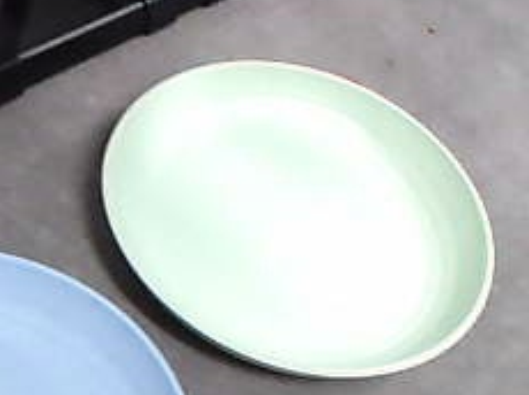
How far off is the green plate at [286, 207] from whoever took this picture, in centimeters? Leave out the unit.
53.8

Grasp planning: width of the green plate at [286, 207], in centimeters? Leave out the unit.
20.3

